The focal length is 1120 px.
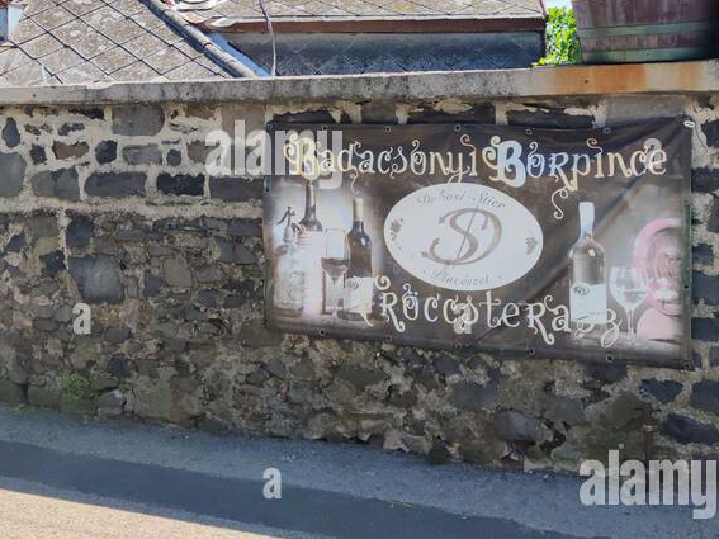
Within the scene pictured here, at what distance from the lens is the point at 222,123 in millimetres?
6100

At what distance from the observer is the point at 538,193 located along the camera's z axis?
5.45 meters

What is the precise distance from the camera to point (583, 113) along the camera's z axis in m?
5.38

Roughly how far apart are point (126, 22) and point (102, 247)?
16.5ft

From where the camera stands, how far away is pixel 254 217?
6049 millimetres

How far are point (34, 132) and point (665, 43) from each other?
11.8 ft

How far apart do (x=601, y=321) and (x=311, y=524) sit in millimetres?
1666

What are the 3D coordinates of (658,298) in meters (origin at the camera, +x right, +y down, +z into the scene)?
(1.36, 0.13, 5.28)

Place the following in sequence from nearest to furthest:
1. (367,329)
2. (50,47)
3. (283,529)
(283,529)
(367,329)
(50,47)

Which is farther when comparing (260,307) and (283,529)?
(260,307)

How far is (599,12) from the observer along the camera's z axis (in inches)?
208

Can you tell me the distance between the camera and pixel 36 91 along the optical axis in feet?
21.0

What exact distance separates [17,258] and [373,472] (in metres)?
2.60

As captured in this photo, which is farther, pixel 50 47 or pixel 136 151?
pixel 50 47

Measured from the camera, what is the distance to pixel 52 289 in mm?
6553

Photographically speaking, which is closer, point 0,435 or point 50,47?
point 0,435

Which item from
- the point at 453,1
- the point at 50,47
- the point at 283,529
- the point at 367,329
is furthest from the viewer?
the point at 453,1

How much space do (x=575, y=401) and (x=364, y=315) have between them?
3.69 ft

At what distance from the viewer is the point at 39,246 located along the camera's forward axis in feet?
21.6

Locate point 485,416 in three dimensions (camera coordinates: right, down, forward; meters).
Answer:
(0.61, 0.72, 5.65)

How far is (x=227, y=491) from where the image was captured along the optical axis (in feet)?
17.5

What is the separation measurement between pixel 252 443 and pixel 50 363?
4.70ft

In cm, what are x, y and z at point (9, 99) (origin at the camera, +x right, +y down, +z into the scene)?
(-208, -101, 647)
